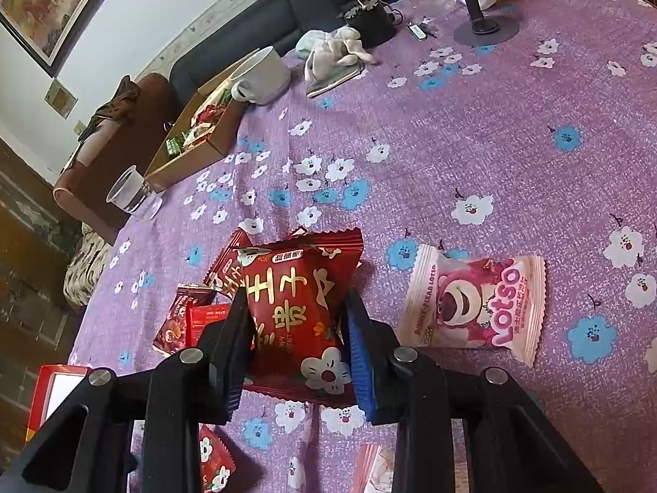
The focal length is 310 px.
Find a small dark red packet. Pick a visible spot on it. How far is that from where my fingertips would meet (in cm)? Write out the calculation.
Where the fingertips would meet: at (297, 301), depth ~ 12.9 cm
Small dark red packet: at (223, 277), depth ~ 22.2 cm
Forward = object depth - fingertip depth = 22.2 - 12.9 = 9.3 cm
Right of the fingertips ~ -5.3 cm
Down from the fingertips ~ 0.9 cm
Distance = sqrt(forward**2 + right**2 + down**2) = sqrt(9.3**2 + (-5.3)**2 + 0.9**2) = 10.7 cm
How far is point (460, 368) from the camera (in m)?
0.120
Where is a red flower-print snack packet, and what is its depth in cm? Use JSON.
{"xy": [296, 279], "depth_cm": 10.2}
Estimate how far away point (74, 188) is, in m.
1.110
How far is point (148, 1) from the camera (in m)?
1.328
